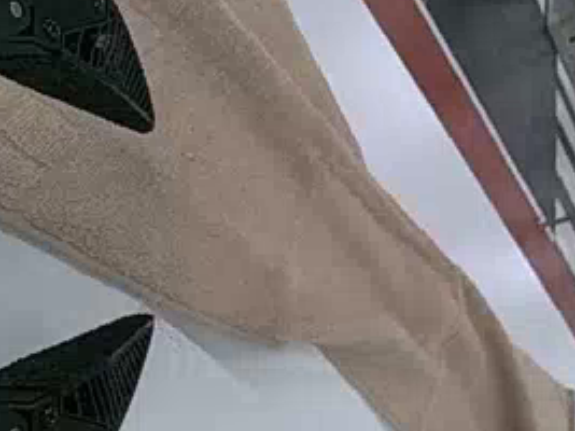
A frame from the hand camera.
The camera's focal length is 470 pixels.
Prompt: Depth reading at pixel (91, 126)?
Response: approximately 25.6cm

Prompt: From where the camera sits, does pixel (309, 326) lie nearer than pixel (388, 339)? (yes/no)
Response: yes

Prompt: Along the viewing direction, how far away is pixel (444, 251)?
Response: approximately 49.0cm

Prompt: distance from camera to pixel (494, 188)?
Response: approximately 291.0cm

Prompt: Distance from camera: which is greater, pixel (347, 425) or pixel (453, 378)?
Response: pixel (453, 378)

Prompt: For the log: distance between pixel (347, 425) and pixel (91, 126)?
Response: approximately 25.5cm

